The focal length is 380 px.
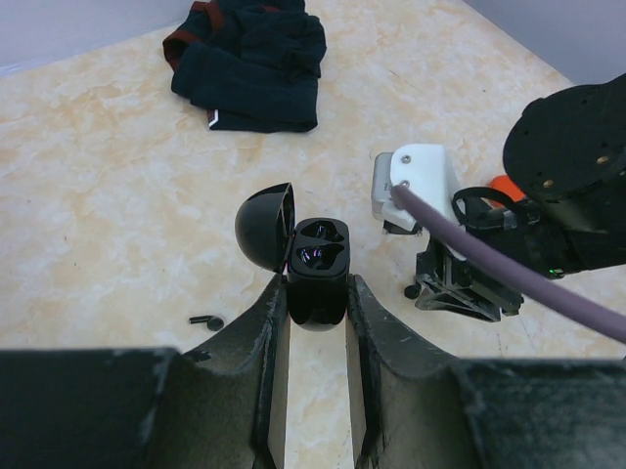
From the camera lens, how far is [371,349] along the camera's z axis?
0.083 metres

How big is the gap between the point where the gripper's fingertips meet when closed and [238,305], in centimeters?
24.2

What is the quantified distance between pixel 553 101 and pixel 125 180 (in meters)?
0.403

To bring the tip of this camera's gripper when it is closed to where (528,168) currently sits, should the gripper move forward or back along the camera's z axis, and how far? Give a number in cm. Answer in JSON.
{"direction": "forward", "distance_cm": 3.4}

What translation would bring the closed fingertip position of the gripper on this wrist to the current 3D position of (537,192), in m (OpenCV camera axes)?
(0.101, -0.039, 0.027)

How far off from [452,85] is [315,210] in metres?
0.328

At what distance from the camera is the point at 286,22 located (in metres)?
0.487

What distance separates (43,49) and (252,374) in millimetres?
587

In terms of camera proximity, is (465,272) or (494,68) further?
(494,68)

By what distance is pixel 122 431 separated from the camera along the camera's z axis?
0.099 ft

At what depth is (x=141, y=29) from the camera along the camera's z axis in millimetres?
530

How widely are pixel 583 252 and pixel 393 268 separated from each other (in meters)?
0.212

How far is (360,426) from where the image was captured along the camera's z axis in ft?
0.315

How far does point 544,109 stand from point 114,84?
49.2cm

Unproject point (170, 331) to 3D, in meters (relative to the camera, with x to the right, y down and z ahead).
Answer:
(-0.136, 0.089, 0.351)

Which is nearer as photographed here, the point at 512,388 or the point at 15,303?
the point at 512,388

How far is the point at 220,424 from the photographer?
54 mm

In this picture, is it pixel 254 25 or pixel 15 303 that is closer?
pixel 15 303

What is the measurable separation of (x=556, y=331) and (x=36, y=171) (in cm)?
59.0

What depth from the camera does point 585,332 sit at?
0.417 meters

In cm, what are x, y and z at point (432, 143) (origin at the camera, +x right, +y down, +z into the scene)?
(15.7, -12.6, 52.1)

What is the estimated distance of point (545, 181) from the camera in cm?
17.5

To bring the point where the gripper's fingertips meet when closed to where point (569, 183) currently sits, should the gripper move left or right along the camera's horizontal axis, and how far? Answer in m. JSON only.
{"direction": "right", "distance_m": 0.110}

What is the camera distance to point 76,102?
1.510 feet

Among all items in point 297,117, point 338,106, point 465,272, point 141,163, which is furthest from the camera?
point 338,106

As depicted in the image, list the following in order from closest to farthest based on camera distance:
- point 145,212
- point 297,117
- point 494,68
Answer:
1. point 145,212
2. point 297,117
3. point 494,68

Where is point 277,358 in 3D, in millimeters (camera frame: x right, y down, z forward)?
(-10, 30, 93)
